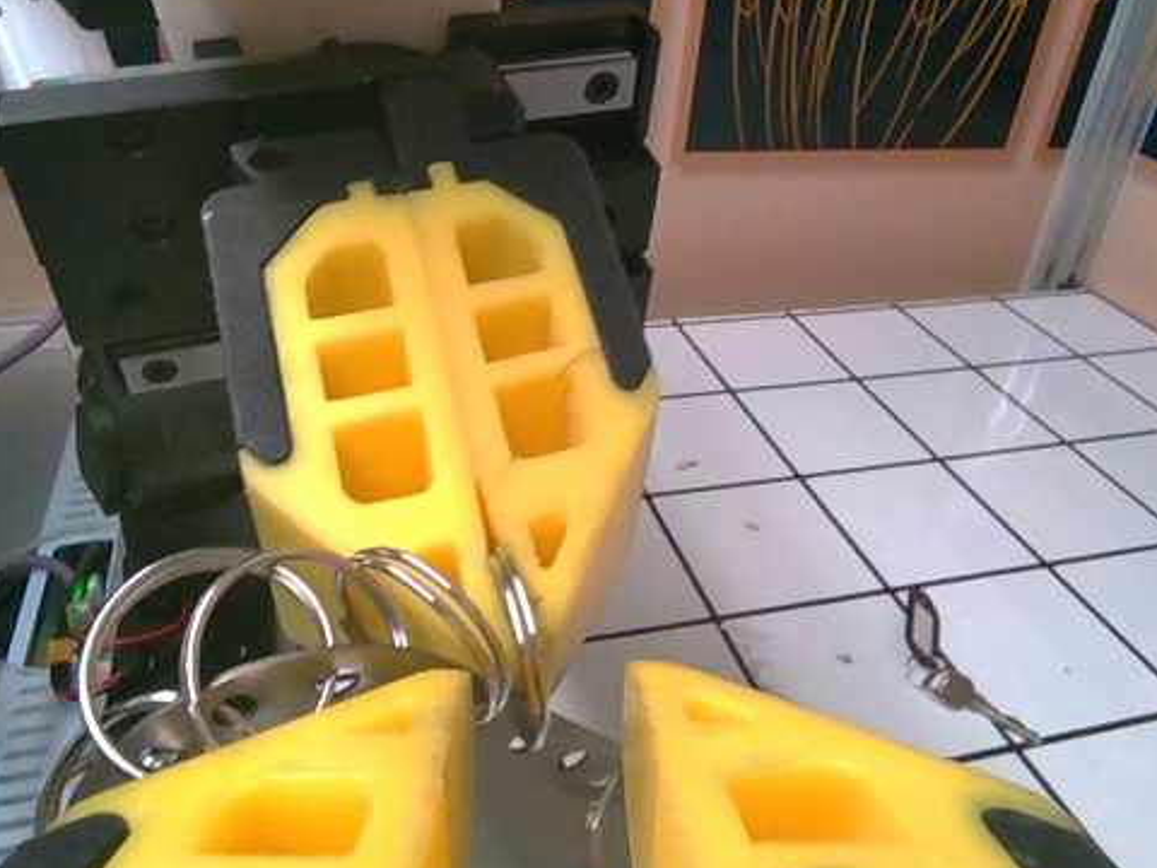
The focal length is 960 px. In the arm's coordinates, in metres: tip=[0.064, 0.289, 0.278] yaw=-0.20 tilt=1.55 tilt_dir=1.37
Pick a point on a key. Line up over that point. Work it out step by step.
Key: pixel (962, 683)
Spot straight below the gripper: below the image
Offset right in the image ≈ 0.218 m
Offset up in the image ≈ 0.259 m
Image right, in the arm's axes = (cos(yaw), sin(yaw)) = (cos(-0.20), sin(-0.20)) = (0.980, -0.199)
Image up, in the arm's axes = (-sin(yaw), cos(yaw)) = (0.199, 0.980)
Move = offset right × image right + offset up × image up = 0.218 × (0.980, -0.199) + 0.259 × (0.199, 0.980) = (0.265, 0.210) m
New position = tip + move = (0.064, 0.289) + (0.265, 0.210) = (0.329, 0.499) m
Length of the move = √(0.265² + 0.210²) = 0.338 m
Lined up before the move (within 0.02 m)? 0.338 ≥ 0.02, so no
